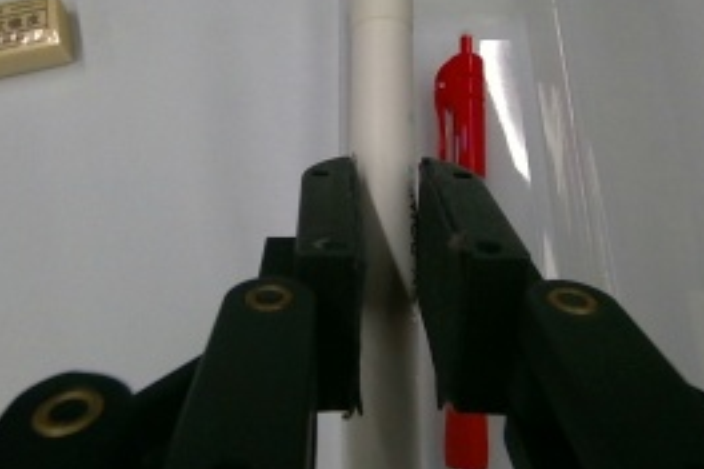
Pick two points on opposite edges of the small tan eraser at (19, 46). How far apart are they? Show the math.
Real size ≈ 2.5 cm
Edge pixels: (10, 0), (25, 73)
Apparent size = √((25 − 10)² + (73 − 0)²) = 75 px
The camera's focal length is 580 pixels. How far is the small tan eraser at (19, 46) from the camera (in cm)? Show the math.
Depth = focal length × real size / apparent size = 580 × 2.5 / 75 = 19.3 cm
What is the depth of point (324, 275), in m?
0.070
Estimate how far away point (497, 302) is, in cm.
6.7
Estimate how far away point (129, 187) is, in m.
0.187
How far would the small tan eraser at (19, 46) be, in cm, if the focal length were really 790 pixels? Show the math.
Depth = focal length × real size / apparent size = 790 × 2.5 / 75 = 26.3 cm
